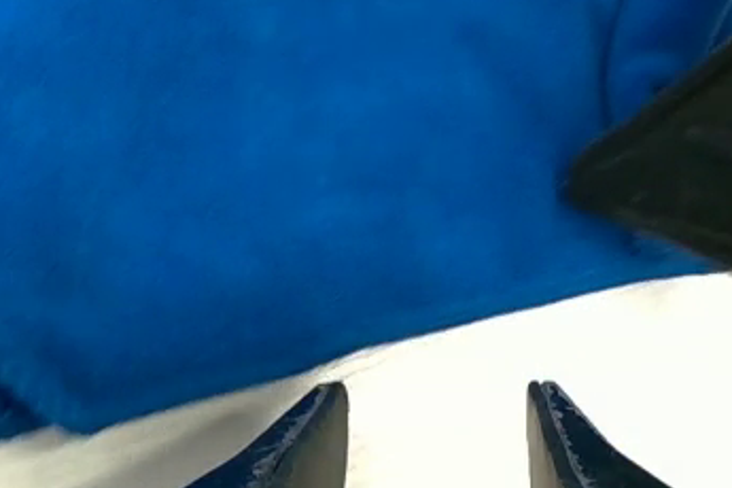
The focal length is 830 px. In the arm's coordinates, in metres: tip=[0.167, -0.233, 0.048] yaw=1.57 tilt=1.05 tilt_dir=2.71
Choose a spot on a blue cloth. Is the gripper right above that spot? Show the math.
Blue cloth: at (208, 60)
Going straight down, the gripper lands at: (336, 385)
Offset right in the image ≈ -0.036 m
Offset up in the image ≈ 0.061 m
Image right, in the arm's axes = (cos(yaw), sin(yaw)) = (cos(1.57), sin(1.57)) = (0.001, 1.000)
Image up, in the arm's axes = (-sin(yaw), cos(yaw)) = (-1.000, 0.001)
Move = offset right · image right + offset up · image up = -0.036 · (0.001, 1.000) + 0.061 · (-1.000, 0.001) = (-0.061, -0.036) m
Target = tip + move = (0.167, -0.233) + (-0.061, -0.036) = (0.106, -0.269) m
Distance to move = √((-0.061)² + (-0.036)²) = 0.071 m
Lined up (within 0.02 m)? 0.071 ≥ 0.02, so no
